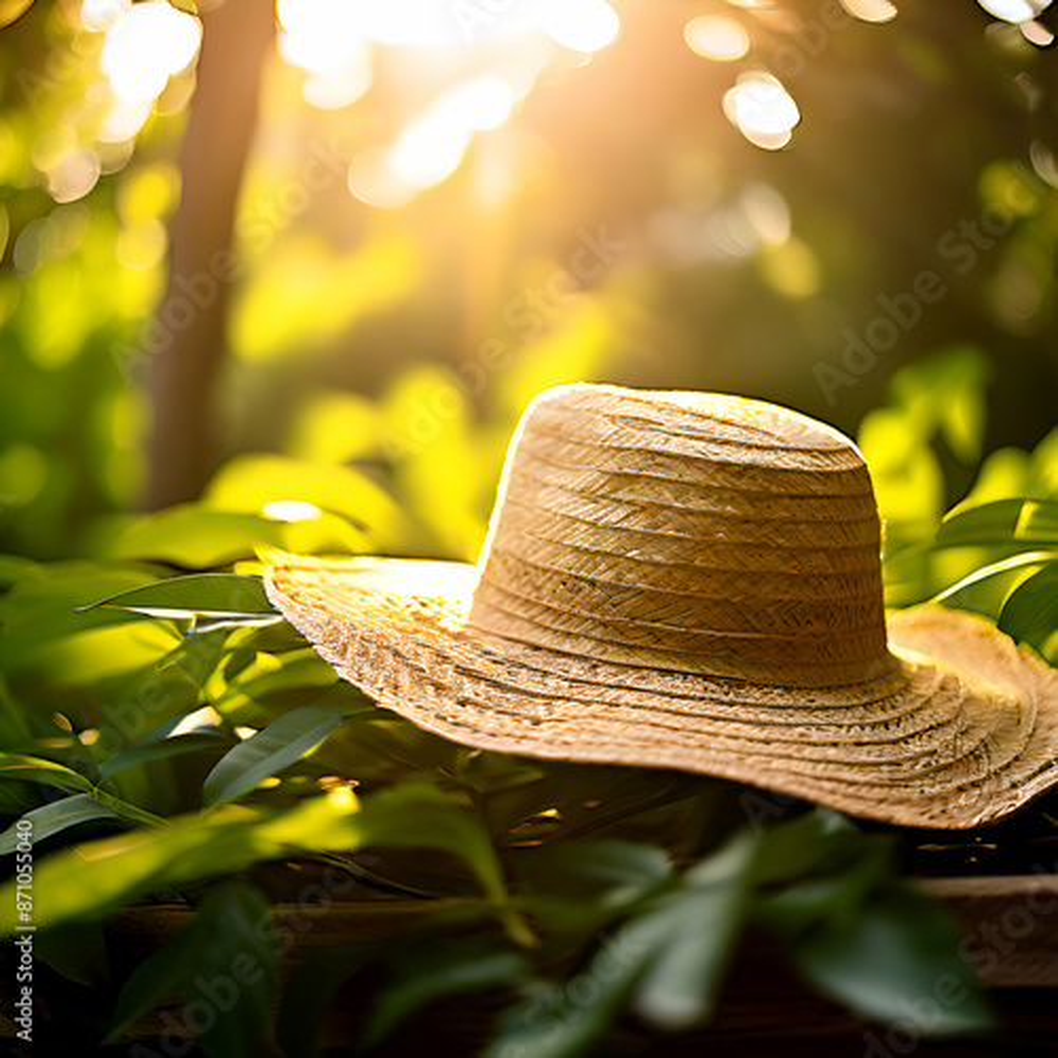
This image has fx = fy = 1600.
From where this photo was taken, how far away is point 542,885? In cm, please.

Roughly 62.8 cm.

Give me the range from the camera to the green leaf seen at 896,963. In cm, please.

Around 56.5 cm.

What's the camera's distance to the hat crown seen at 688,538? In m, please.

Roughly 0.718 m from the viewpoint.

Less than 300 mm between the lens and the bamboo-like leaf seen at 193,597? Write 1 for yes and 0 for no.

0

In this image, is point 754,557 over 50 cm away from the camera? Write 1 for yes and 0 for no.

1

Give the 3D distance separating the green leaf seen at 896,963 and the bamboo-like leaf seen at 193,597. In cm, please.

Somewhere around 35.3 cm.

